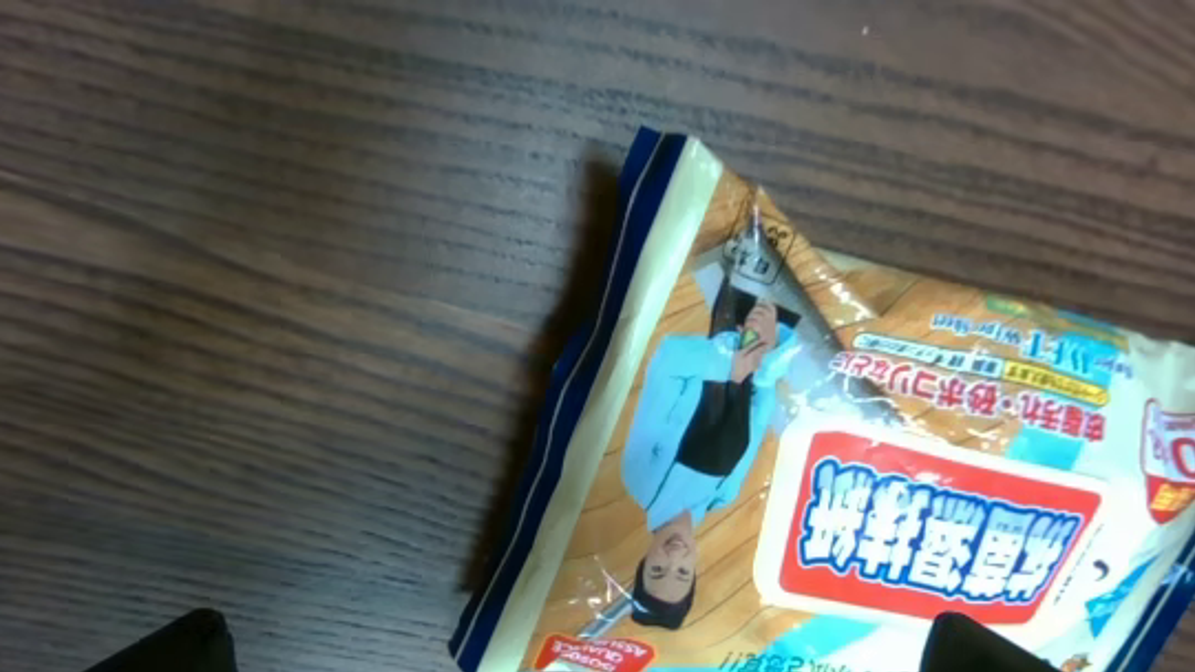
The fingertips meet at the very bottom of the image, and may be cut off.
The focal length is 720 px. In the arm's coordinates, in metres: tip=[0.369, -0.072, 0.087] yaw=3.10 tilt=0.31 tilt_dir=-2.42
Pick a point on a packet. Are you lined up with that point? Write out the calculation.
Packet: at (860, 445)
Where the gripper would land: (476, 441)
Gap right in the picture ≈ 0.087 m
Gap up in the picture ≈ 0.006 m
Picture right, in the arm's axes = (cos(yaw), sin(yaw)) = (cos(3.10), sin(3.10)) = (-0.999, 0.042)
Picture up, in the arm's axes = (-sin(yaw), cos(yaw)) = (-0.042, -0.999)
Move = gap right · picture right + gap up · picture up = 0.087 · (-0.999, 0.042) + 0.006 · (-0.042, -0.999) = (-0.087, -0.002) m
Target = tip + move = (0.369, -0.072) + (-0.087, -0.002) = (0.282, -0.074) m
Distance to move = √((-0.087)² + (-0.002)²) = 0.087 m
Lined up (within 0.02 m)? 0.087 ≥ 0.02, so no
